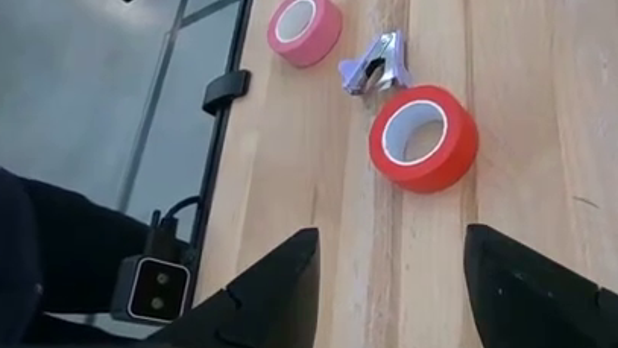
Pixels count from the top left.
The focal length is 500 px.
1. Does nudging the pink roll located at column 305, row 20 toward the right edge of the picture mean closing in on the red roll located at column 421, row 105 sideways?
yes
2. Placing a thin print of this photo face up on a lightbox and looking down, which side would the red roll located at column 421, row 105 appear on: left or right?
right
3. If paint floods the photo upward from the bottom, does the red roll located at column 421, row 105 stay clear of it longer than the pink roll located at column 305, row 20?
no
